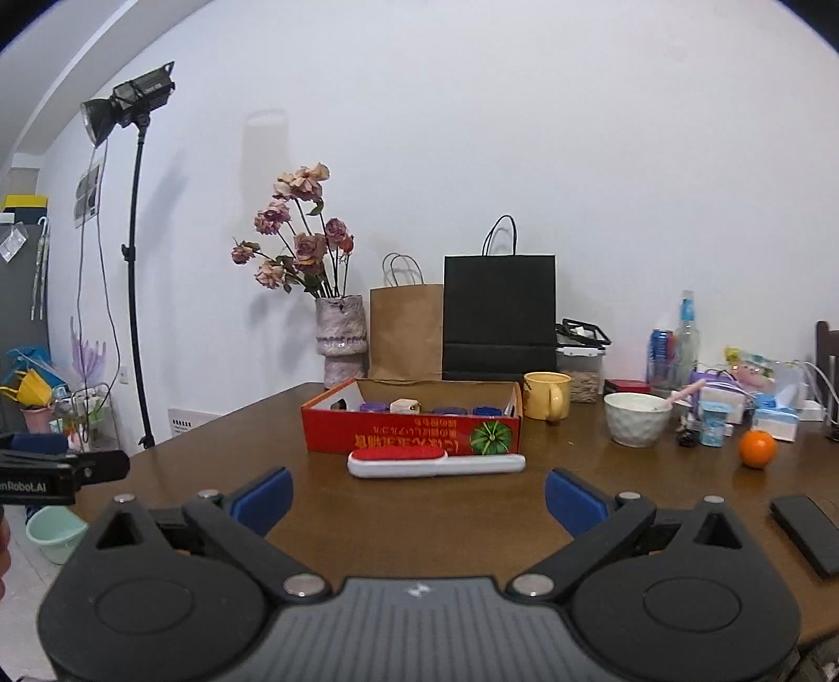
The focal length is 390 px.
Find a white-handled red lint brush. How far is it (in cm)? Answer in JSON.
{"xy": [436, 463], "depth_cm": 49.2}
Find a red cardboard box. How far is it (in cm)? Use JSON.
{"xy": [412, 433], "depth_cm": 54.3}
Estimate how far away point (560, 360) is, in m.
0.82
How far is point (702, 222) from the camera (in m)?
0.72
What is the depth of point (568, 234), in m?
0.84
